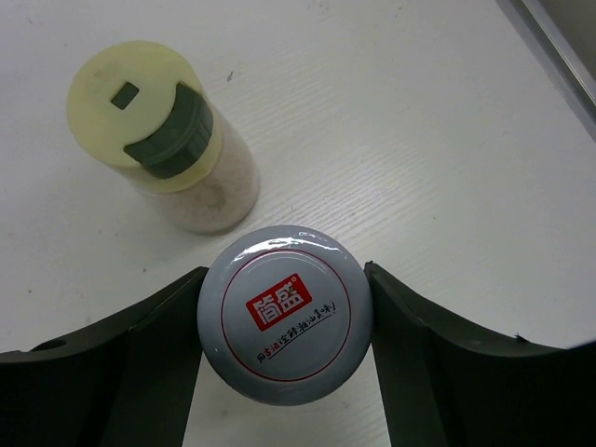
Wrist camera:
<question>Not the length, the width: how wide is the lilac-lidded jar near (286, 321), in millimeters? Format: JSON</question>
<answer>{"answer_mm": 57}</answer>
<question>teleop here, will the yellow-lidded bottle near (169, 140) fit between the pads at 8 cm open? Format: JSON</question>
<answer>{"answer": true}</answer>
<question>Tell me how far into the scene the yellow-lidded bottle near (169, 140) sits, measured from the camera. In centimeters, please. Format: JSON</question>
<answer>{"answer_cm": 12.2}</answer>
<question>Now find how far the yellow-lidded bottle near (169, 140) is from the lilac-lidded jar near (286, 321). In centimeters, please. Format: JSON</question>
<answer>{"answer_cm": 7.1}</answer>
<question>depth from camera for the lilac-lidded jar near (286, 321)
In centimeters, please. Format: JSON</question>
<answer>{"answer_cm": 11.4}</answer>
